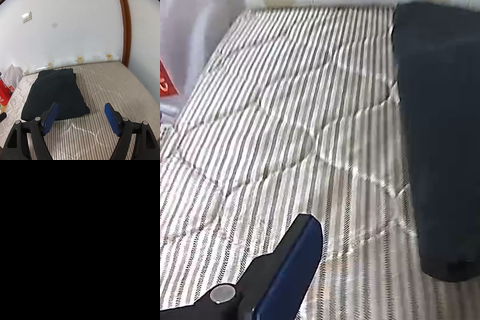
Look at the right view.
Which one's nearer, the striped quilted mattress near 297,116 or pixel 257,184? pixel 257,184
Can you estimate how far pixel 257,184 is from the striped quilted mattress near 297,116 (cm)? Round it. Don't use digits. nine centimetres
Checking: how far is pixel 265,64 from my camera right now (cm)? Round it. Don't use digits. forty-six centimetres
